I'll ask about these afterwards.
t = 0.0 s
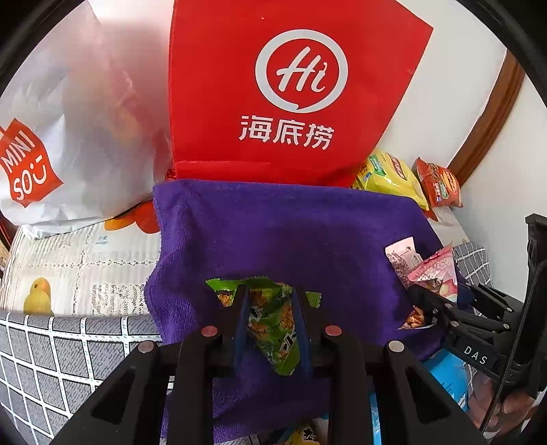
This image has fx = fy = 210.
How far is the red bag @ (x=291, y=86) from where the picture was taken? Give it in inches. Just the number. 5.8
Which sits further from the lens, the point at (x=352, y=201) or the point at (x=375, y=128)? point at (x=352, y=201)
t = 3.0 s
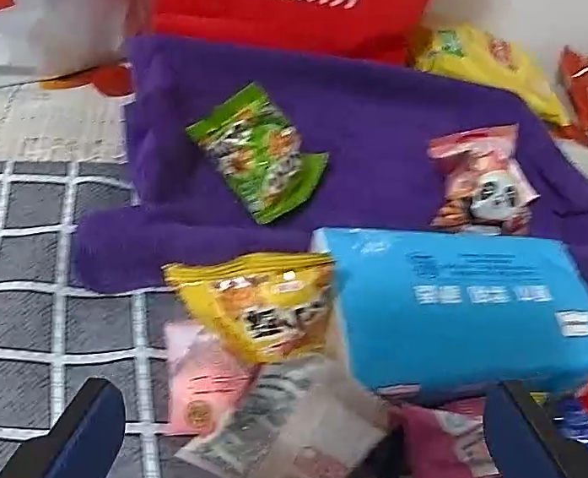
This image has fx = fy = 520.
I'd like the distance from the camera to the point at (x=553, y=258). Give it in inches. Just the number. 10.5
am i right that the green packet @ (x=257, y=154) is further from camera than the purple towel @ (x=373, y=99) No
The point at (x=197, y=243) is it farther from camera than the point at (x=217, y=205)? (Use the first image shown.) No
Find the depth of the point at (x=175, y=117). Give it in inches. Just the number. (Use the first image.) 5.9
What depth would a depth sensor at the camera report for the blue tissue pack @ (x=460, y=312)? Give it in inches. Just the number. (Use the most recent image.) 8.8
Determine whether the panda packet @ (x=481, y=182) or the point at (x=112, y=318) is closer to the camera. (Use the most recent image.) point at (x=112, y=318)
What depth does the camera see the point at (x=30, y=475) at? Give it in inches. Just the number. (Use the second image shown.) 2.8
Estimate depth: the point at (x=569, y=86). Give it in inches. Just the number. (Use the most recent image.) 22.4
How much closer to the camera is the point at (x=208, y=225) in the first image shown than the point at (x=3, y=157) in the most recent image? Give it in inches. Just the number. 4.6
